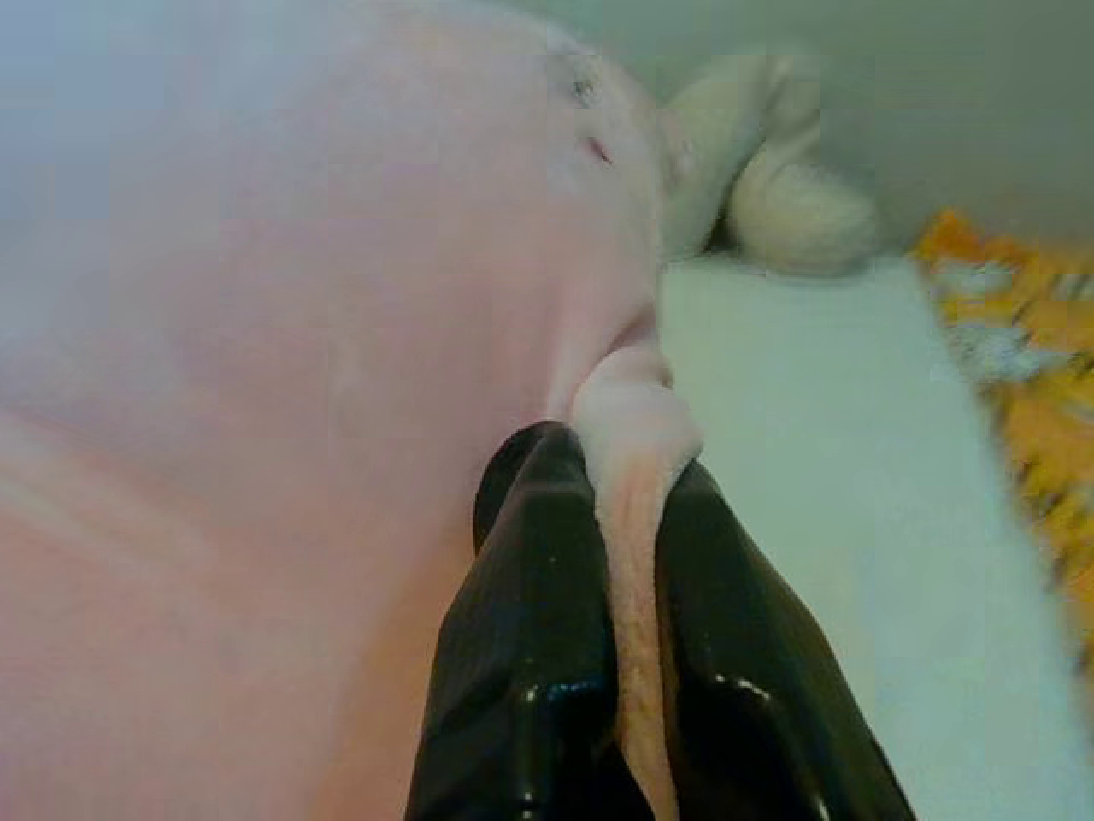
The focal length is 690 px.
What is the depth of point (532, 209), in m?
0.119
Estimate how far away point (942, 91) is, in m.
0.919
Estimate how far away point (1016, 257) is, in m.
0.951
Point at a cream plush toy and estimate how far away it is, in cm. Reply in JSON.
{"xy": [749, 120], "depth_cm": 93.6}
